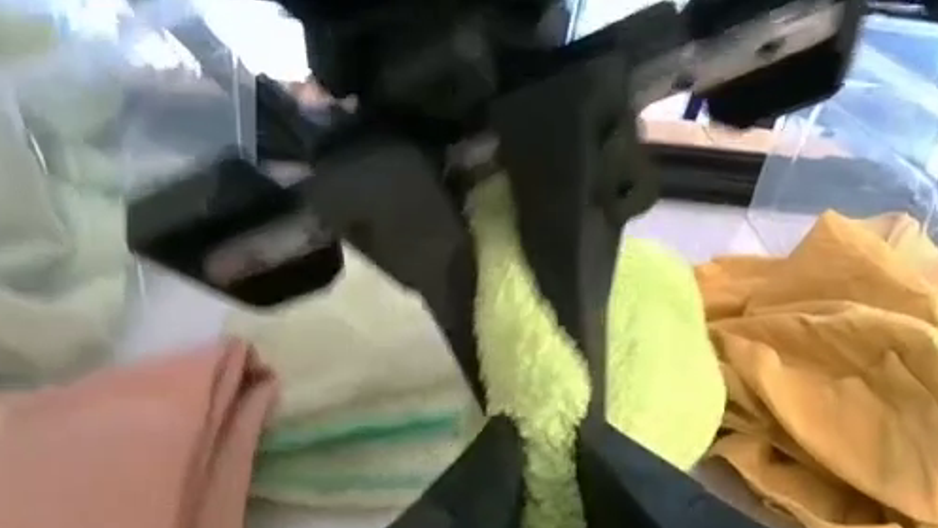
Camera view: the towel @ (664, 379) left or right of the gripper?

right

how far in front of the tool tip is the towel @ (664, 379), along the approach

3.1 cm

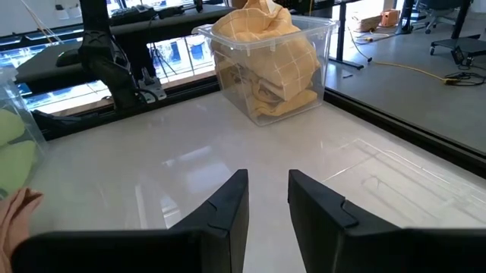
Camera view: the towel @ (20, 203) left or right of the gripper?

left

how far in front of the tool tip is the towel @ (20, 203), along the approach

13.1 cm

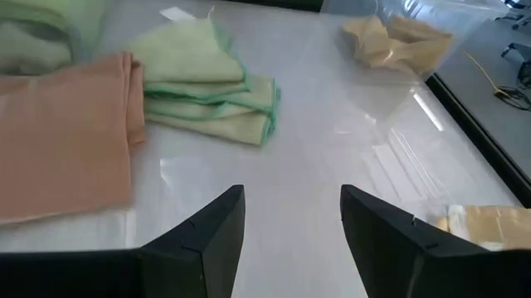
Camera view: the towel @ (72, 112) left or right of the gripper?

left

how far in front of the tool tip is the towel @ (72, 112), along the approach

13.0 cm

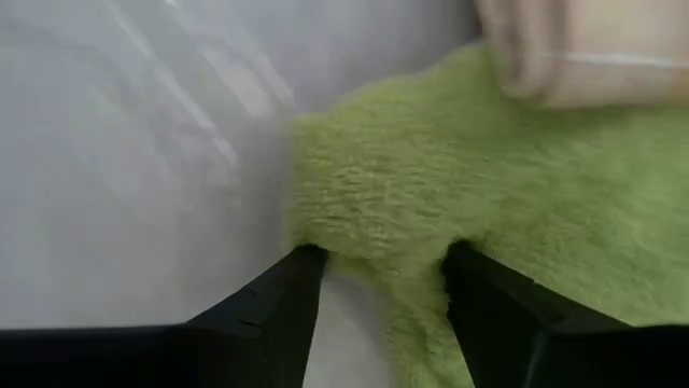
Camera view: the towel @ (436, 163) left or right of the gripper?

right

